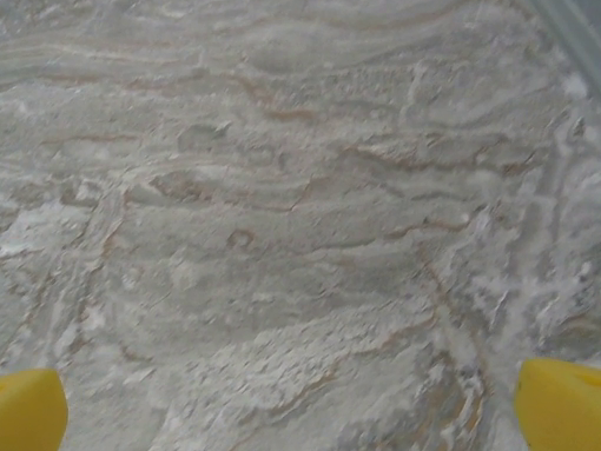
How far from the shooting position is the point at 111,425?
0.698ft

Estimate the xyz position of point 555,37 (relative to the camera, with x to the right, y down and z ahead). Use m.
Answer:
(0.176, -0.130, 0.316)

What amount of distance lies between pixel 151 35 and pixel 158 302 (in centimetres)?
21.0

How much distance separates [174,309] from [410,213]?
0.449 ft

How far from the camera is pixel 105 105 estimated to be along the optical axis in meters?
0.31

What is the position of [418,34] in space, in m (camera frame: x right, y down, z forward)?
(0.084, -0.135, 0.323)

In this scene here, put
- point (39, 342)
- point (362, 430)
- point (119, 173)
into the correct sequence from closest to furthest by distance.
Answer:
point (362, 430)
point (39, 342)
point (119, 173)

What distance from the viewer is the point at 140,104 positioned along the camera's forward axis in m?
0.30

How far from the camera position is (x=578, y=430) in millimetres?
78

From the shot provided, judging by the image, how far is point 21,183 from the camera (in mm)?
279

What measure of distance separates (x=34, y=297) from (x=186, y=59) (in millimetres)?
187

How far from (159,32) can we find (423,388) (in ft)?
0.98

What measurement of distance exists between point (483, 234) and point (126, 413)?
0.20 meters

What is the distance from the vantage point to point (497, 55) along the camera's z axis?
1.018 ft

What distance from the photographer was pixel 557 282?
23.6 centimetres

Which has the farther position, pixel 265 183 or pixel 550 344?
pixel 265 183

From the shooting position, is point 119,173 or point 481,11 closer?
point 119,173

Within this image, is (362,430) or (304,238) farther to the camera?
(304,238)

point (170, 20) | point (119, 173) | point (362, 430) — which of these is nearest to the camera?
point (362, 430)

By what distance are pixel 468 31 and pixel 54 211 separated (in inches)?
11.81

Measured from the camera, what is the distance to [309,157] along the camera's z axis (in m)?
0.28

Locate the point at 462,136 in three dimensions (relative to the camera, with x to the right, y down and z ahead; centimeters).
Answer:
(9.8, -5.4, 28.0)

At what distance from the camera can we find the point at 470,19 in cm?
32.9
